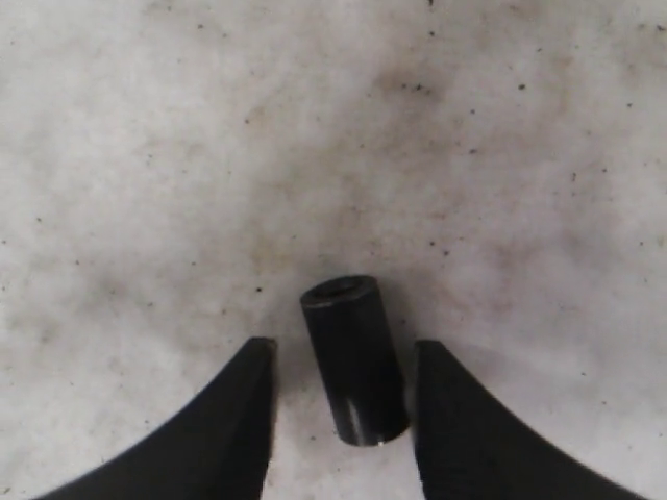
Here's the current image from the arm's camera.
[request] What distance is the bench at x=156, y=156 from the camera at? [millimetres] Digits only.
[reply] 118
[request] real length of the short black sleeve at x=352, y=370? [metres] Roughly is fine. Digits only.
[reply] 0.04
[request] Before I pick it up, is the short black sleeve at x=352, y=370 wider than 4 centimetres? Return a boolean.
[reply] False
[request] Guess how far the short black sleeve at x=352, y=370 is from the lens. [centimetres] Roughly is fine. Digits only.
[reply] 11
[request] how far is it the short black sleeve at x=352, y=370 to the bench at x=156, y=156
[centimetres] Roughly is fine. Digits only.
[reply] 6
